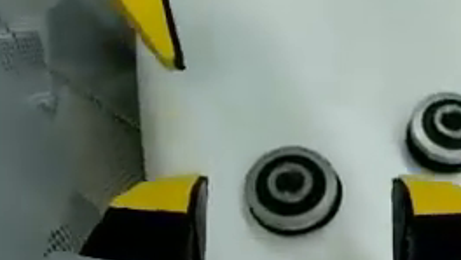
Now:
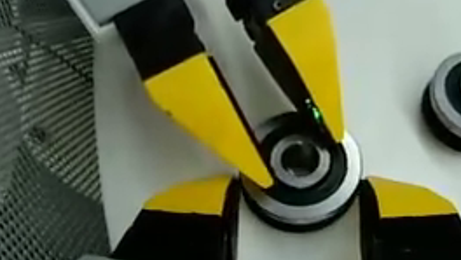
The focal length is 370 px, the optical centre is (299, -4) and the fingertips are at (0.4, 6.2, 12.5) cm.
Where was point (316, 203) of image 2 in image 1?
[303, 213]
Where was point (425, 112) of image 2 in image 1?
[407, 141]
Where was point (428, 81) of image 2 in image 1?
[409, 117]
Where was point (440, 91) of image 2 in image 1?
[418, 125]
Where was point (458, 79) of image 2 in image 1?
[432, 115]
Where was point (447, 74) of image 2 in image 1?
[424, 111]
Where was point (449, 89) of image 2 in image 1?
[425, 124]
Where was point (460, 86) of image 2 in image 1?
[433, 121]
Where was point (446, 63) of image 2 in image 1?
[422, 103]
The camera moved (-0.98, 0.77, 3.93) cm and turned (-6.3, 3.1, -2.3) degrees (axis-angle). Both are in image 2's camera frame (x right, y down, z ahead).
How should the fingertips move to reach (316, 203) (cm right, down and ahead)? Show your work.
In image 1: (303, 213)
Lens distortion: too large to triangulate
Depth: about 10.6 cm
Right of the camera: about 0.5 cm
Down from the camera: about 6.7 cm
From the fingertips = (right, down, depth) - fingertips = (0.5, 6.7, 10.6) - (0.4, 6.2, 12.5) = (0.1, 0.5, -1.9) cm
Is that point where the fingertips would close? yes
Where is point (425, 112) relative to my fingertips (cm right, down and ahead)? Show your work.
In image 1: (407, 141)
Lens distortion: noticeable, but triangulation still works here
With the camera's turn undone = (407, 141) rotated by (6.3, -3.1, 2.3) degrees = (377, 98)
Shift in x = 377 - 425 = -48 px
Pixels from centre = 377 - 299 = 78 px
Depth = (focal length * move right - pixels from centre * move ahead) / shift = (370 * (-0.98) - 78 * 3.93) / (-48) = (-362.6 - 306.54) / (-48) = -669.14 / (-48) = 13.9 cm
Right of the camera: about 5.1 cm
Down from the camera: about 4.7 cm
From the fingertips = (right, down, depth) - fingertips = (5.1, 4.7, 13.9) - (0.4, 6.2, 12.5) = (4.7, -1.5, 1.4) cm
Is that point where the fingertips would close? maybe
